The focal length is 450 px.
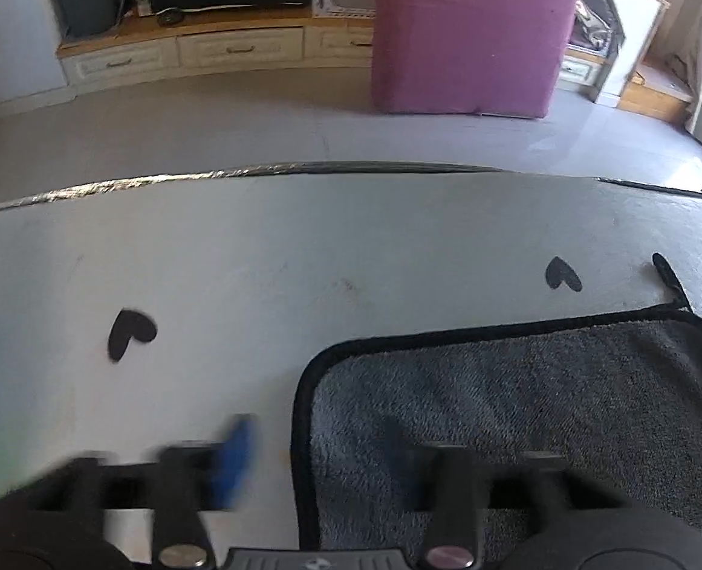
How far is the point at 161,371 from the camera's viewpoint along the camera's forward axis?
208mm

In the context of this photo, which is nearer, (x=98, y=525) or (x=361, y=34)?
(x=98, y=525)

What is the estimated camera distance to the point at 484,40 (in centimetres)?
141.9

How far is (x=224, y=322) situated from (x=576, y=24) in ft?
7.072

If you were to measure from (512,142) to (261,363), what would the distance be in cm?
168.0

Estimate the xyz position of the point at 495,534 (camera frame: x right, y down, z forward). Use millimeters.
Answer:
(64, 104, 163)

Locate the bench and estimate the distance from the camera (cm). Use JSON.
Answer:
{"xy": [318, 243], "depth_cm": 26.3}

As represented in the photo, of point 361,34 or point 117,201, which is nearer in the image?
point 117,201

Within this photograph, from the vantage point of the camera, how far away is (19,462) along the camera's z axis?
0.169m

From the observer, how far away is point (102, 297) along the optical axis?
8.93 inches

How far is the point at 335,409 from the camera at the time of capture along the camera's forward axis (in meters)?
0.199

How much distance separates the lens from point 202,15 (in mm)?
1497

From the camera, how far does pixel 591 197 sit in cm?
32.2

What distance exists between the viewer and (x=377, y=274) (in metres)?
0.255

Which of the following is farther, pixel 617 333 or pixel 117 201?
pixel 117 201

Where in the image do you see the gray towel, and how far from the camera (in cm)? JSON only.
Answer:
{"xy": [529, 424], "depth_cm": 20.5}

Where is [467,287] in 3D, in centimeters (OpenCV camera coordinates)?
(6.8, 0.1, 25.7)

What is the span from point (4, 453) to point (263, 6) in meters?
1.807

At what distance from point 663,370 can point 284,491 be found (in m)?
0.237
